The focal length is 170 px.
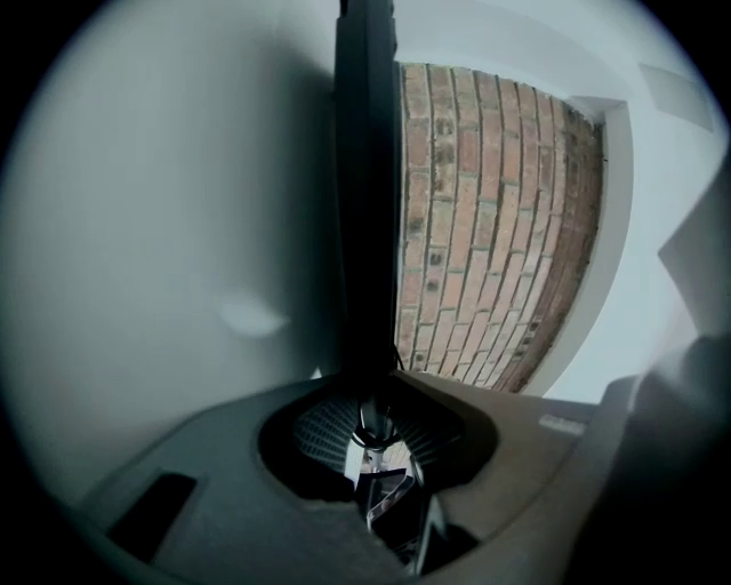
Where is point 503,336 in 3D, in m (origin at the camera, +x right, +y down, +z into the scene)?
(0.508, 0.170, 0.545)

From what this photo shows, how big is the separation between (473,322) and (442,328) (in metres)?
0.110

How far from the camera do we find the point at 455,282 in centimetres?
48.5

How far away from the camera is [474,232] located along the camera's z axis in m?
0.412

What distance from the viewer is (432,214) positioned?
410mm

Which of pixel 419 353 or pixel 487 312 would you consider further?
pixel 419 353

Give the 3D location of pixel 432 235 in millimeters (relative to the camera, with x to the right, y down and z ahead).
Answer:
(171, -150, 436)

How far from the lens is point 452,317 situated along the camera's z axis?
539mm

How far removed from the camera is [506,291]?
0.469 metres

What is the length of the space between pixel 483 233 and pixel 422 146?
0.278 metres

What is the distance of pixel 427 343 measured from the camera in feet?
1.979

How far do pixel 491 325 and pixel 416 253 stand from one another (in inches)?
15.12

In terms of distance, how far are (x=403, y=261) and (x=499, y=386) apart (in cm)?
81.4

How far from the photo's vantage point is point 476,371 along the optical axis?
64.3 centimetres

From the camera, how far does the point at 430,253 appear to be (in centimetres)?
45.7

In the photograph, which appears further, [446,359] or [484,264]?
[446,359]

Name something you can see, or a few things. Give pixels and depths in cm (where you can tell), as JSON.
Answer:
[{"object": "dark upright band", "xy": [367, 227]}, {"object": "brick wall", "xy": [481, 227], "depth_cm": 40.3}]

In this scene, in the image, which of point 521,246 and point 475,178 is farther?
point 521,246
